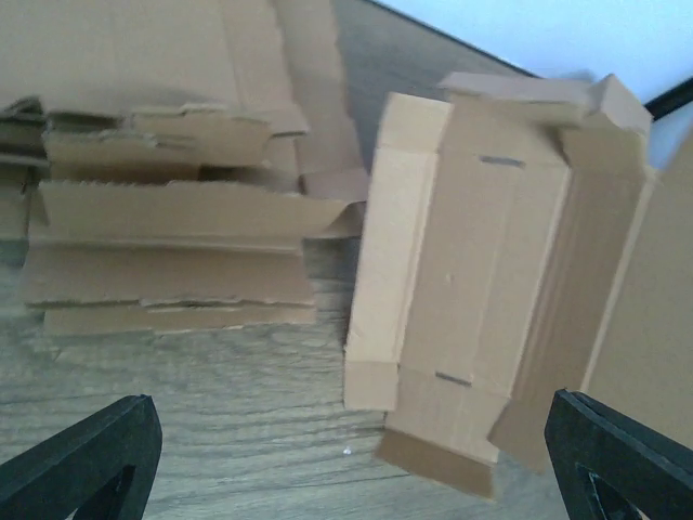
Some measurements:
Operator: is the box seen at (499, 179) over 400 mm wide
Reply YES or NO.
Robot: NO
